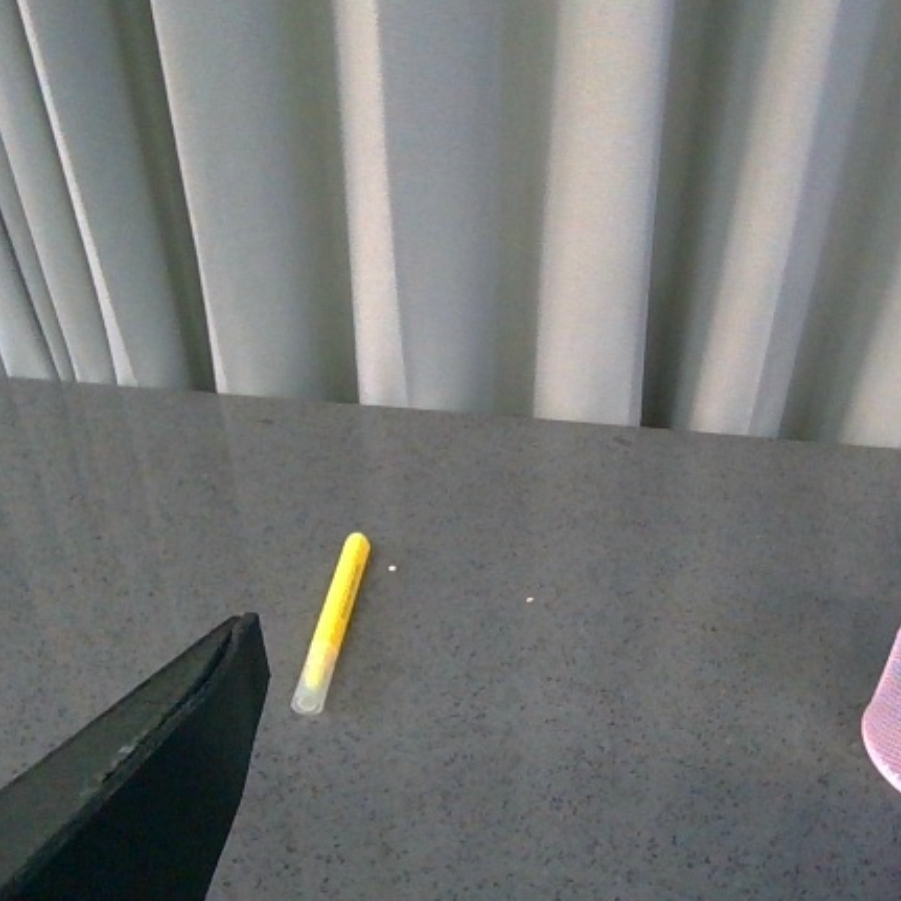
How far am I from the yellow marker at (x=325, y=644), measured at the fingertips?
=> About 35.4 cm
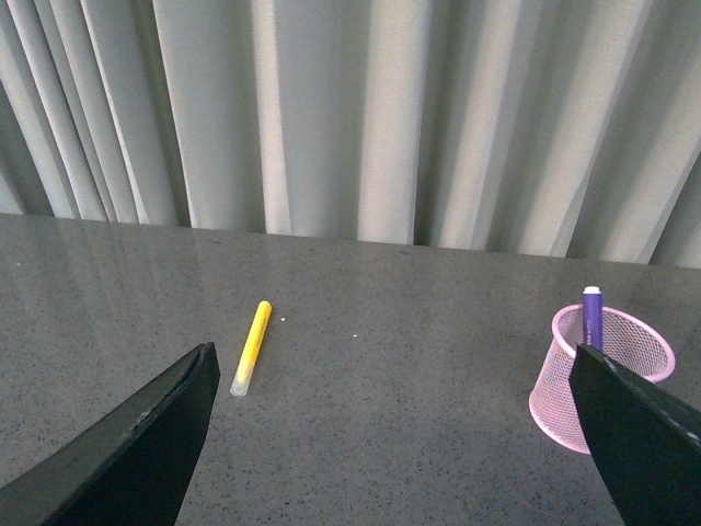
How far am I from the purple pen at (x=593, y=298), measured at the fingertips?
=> About 32.6 cm
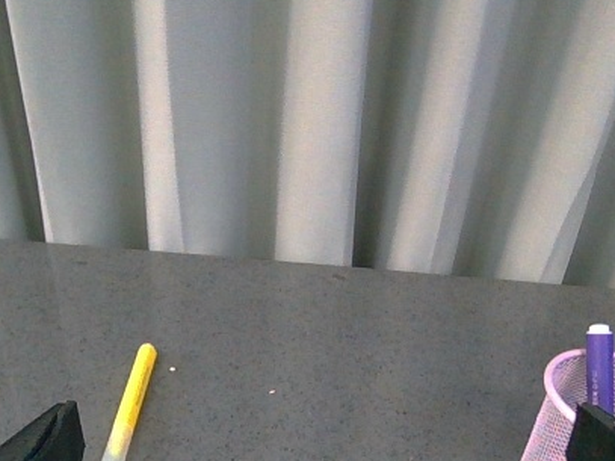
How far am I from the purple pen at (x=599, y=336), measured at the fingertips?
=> About 32.5 cm
